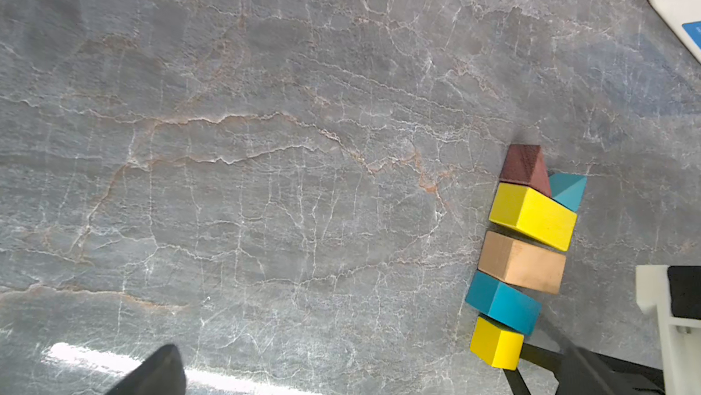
The yellow brick at (525, 212) lies roughly 22 cm from the fingertips.
